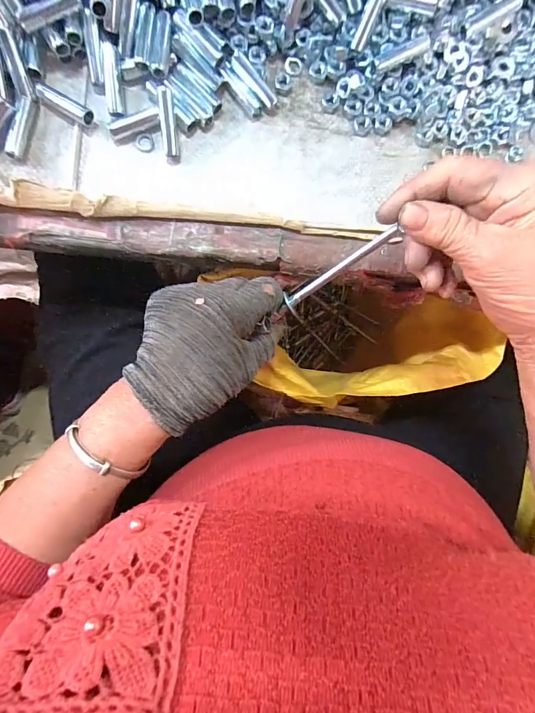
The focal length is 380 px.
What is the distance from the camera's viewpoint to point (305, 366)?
0.66 metres

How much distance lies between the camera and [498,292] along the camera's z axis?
21.2 centimetres

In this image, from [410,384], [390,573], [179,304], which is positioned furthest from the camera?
[410,384]

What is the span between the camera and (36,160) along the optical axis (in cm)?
28.3

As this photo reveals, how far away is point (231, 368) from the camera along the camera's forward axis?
0.26m

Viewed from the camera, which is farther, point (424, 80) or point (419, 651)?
point (424, 80)

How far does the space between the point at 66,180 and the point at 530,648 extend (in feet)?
1.26

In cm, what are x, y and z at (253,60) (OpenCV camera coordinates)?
(-1.0, -22.6, 29.2)

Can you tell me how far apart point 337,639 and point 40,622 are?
127 mm

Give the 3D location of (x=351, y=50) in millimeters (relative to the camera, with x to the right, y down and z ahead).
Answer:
(63, -231, 288)

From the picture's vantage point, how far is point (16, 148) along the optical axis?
0.28 meters

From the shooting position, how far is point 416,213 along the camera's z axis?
22.4cm

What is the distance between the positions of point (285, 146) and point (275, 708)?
1.107 ft

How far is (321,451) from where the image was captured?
0.29 metres

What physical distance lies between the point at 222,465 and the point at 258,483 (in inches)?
1.49

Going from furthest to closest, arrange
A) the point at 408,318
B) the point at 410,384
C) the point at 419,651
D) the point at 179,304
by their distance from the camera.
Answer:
1. the point at 408,318
2. the point at 410,384
3. the point at 179,304
4. the point at 419,651

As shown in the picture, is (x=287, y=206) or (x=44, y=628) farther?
(x=287, y=206)

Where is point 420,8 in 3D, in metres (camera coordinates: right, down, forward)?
(0.112, -0.256, 0.282)

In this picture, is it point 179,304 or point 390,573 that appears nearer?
point 390,573

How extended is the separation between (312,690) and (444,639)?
0.203 ft

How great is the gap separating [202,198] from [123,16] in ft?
0.43

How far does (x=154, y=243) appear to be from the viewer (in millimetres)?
296

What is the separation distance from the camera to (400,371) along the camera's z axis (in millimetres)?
388
